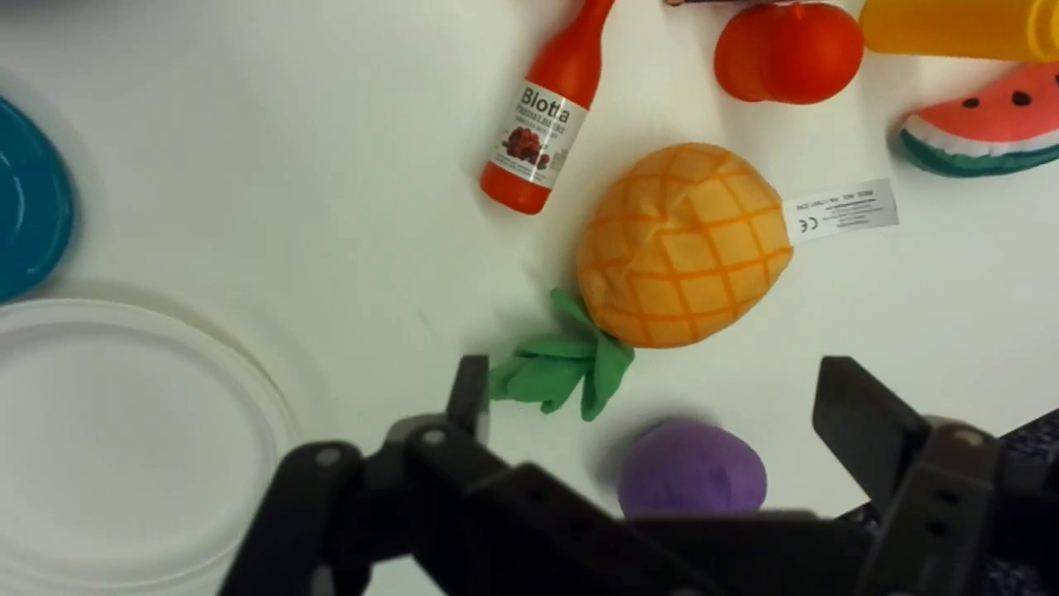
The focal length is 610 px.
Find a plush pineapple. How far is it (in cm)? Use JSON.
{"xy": [685, 251], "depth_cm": 25.3}
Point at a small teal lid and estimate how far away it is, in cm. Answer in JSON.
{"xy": [35, 183], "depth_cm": 24.8}
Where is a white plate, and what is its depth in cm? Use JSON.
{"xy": [149, 437], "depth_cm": 30.9}
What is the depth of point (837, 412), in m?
0.15
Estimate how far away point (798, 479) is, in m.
0.43
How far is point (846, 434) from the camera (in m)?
0.14
